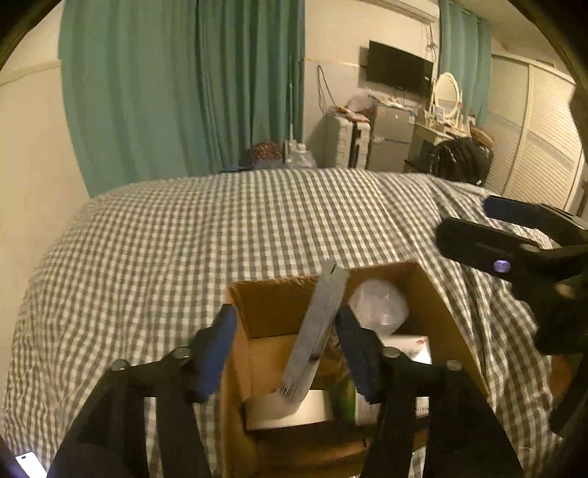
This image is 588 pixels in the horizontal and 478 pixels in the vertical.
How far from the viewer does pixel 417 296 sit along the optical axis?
23.0 centimetres

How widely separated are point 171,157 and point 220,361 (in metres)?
1.466

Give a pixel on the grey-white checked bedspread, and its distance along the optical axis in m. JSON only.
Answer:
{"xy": [221, 228], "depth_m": 0.436}

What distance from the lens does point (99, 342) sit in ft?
0.802

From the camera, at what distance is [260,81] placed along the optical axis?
5.596 feet

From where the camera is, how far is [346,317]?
0.108 metres

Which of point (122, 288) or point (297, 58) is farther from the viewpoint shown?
point (297, 58)

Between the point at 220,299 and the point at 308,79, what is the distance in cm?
213.2

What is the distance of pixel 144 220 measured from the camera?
432 mm

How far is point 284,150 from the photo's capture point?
2075 millimetres

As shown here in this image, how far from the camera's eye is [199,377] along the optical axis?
0.069 metres

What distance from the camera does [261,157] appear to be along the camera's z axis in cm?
204.5

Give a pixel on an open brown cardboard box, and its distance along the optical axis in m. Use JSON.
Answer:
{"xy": [437, 302], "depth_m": 0.199}

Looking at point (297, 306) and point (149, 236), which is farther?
point (149, 236)

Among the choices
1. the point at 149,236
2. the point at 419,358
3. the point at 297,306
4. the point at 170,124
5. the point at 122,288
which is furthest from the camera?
the point at 170,124

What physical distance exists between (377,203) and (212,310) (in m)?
0.421

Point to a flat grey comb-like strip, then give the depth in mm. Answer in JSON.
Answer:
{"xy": [315, 331], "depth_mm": 123}

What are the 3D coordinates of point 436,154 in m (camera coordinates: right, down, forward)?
(0.950, -0.612, 1.095)

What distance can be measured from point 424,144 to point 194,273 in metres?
2.246

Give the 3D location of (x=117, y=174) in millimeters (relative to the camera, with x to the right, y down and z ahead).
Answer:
(-725, -336, 741)
